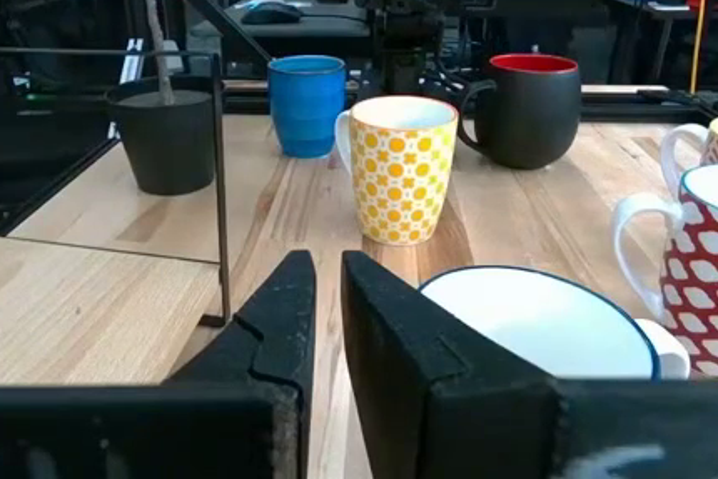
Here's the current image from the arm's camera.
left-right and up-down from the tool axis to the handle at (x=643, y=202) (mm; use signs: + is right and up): (+198, -66)
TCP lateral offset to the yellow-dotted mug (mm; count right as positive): +72
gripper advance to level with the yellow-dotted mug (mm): 290
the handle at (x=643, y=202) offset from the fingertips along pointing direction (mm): 192
